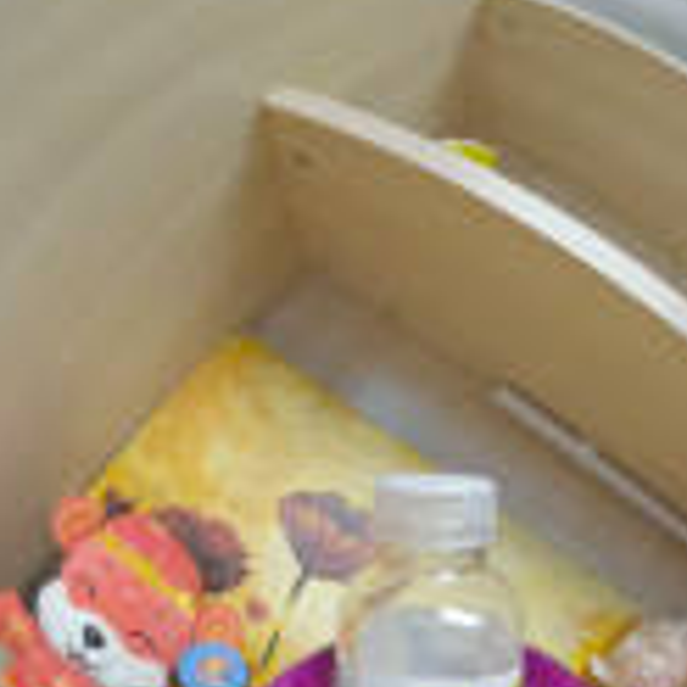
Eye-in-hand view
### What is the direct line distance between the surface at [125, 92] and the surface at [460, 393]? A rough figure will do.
It's about 41cm.

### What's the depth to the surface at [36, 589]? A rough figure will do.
The surface at [36, 589] sits about 35cm away.

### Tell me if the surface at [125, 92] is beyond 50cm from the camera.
no

